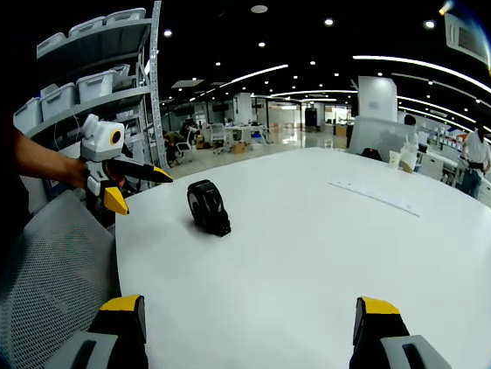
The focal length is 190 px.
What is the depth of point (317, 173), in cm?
60.5
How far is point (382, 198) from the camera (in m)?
0.411
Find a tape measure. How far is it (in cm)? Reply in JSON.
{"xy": [207, 207], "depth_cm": 31.2}
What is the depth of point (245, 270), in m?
0.244
